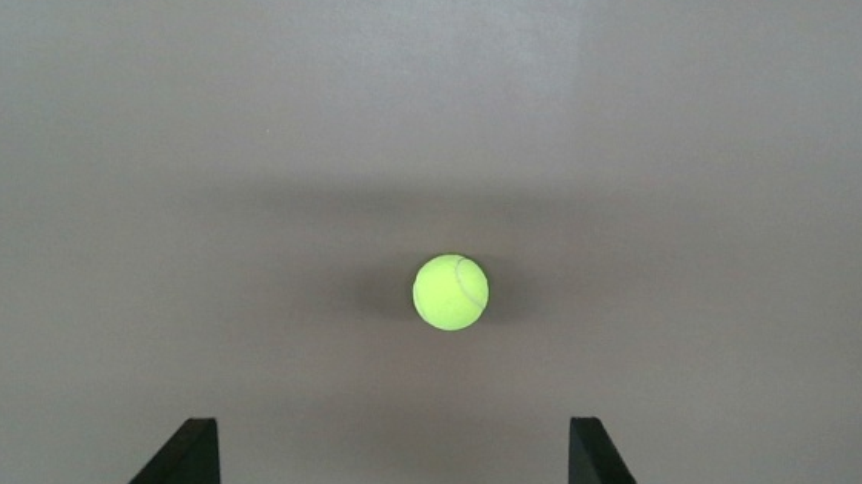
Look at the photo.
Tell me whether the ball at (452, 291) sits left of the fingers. No
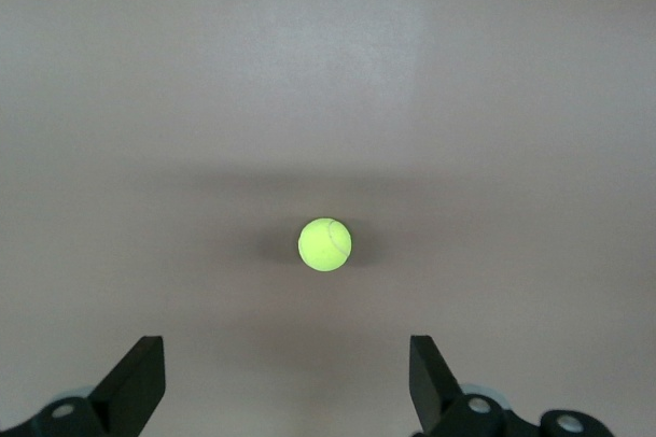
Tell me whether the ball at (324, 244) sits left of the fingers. No
